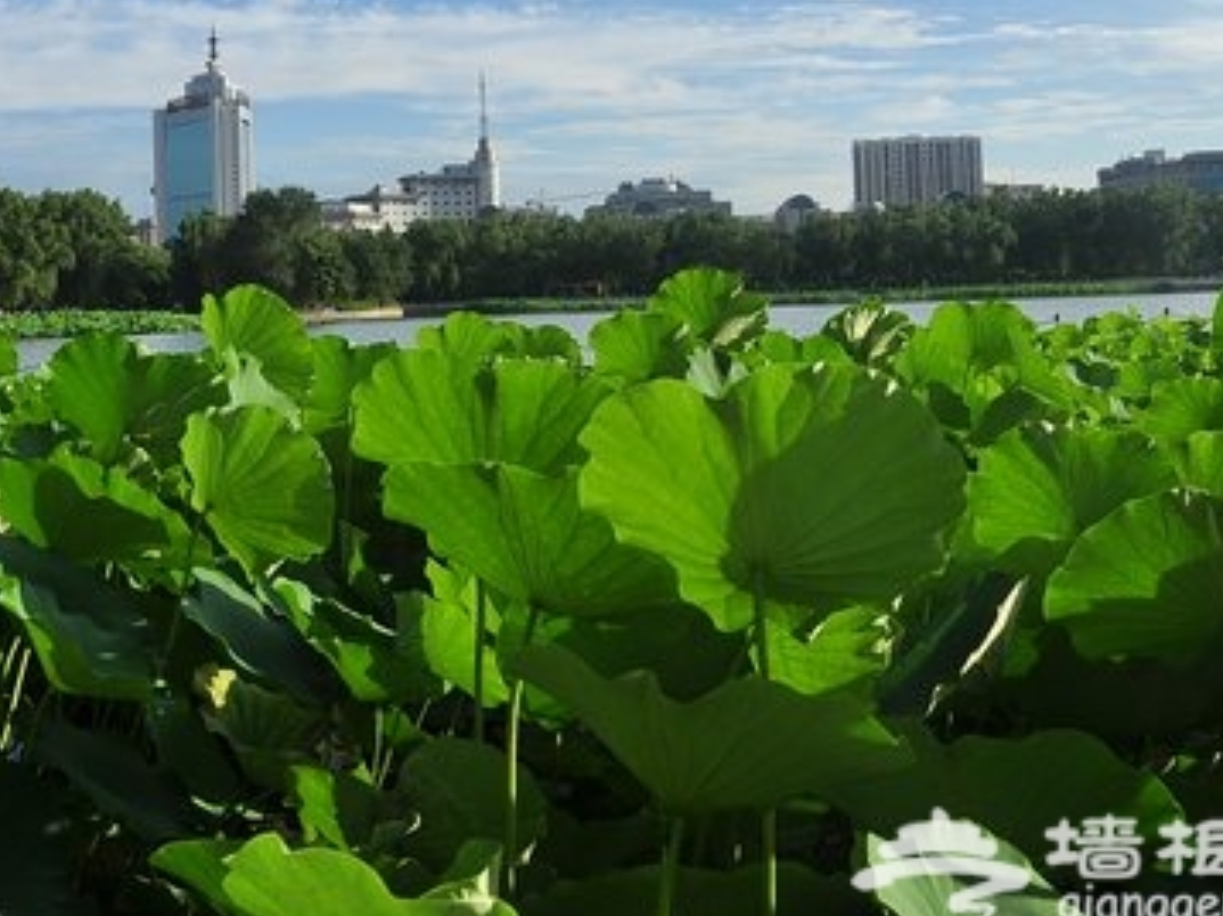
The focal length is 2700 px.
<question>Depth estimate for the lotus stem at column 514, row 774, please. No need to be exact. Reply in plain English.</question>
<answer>The photo places the lotus stem at column 514, row 774 at a depth of 10 feet.</answer>
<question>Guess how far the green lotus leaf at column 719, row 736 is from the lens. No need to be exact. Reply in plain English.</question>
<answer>The green lotus leaf at column 719, row 736 is at a depth of 9 feet.</answer>
